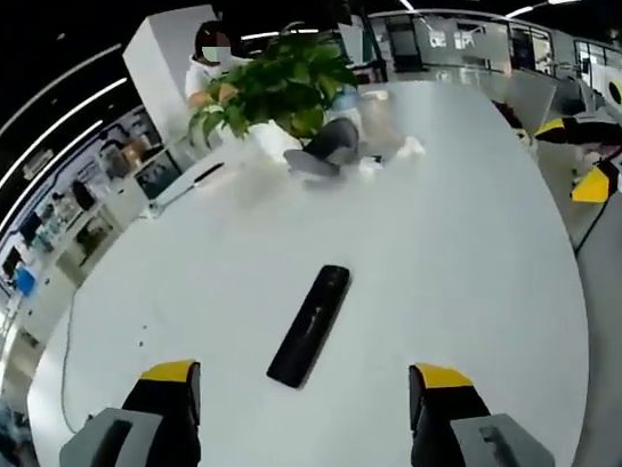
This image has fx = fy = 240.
Check whether the distance from the camera to the surface at (223, 172) is below 50 in. True or false?
=> True.
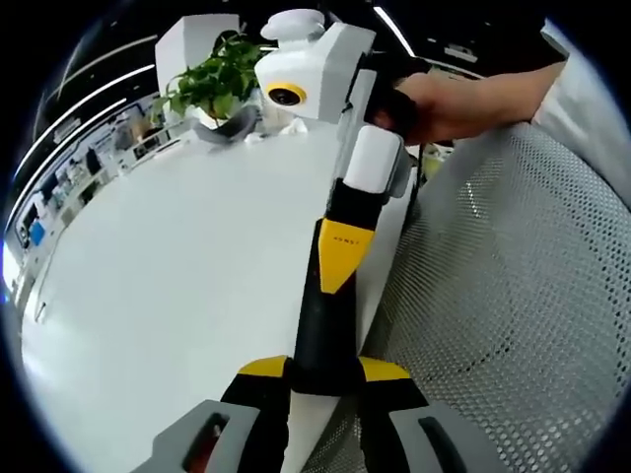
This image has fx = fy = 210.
Check whether the distance from the camera to the surface at (205, 274) is below 10 in. True or false?
=> True.
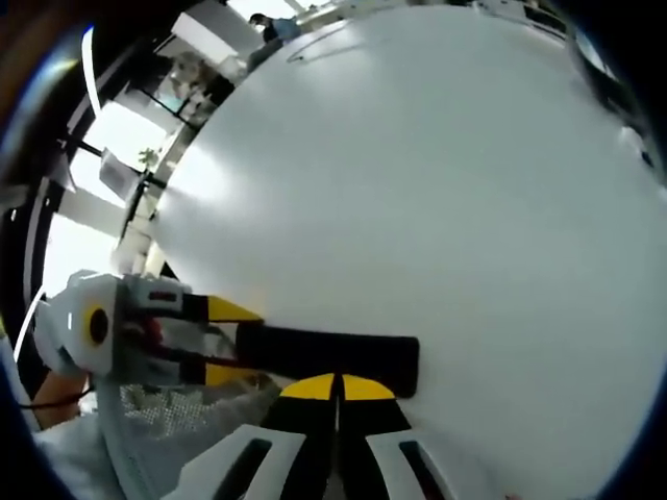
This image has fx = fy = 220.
Check whether the distance from the camera to the surface at (468, 156) is below 3 in. True or false?
=> False.
